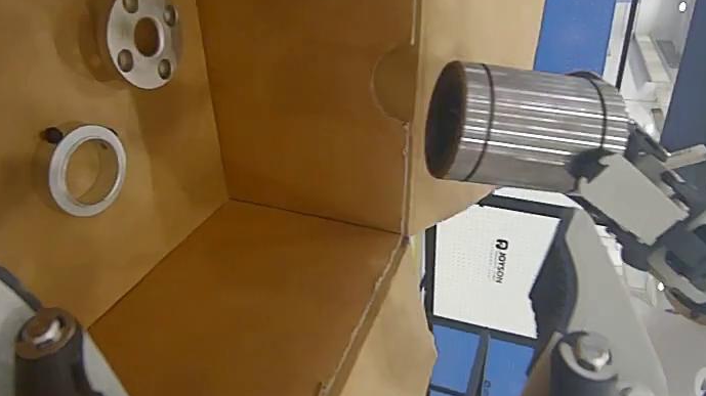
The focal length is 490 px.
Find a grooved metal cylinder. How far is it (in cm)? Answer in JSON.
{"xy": [521, 124], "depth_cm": 19.6}
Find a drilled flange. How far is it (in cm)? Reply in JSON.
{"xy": [138, 37], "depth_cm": 27.0}
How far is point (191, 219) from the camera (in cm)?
36.1
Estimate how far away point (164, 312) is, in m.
0.30
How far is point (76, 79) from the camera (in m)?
0.25
